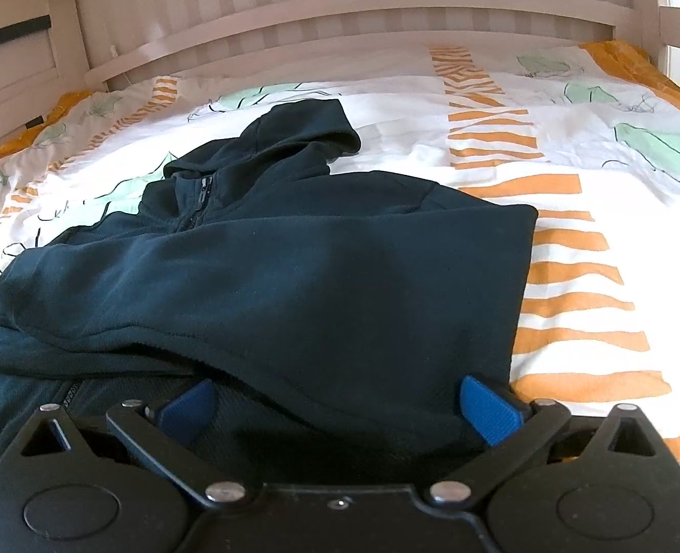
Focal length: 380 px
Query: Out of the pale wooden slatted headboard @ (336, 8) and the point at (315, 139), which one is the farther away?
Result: pale wooden slatted headboard @ (336, 8)
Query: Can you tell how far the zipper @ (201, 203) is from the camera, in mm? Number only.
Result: 311
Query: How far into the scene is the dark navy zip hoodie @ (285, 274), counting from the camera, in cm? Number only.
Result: 15
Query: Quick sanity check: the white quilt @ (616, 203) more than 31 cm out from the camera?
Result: No
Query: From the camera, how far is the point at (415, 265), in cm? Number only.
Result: 17
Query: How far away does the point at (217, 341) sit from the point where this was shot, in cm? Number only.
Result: 13
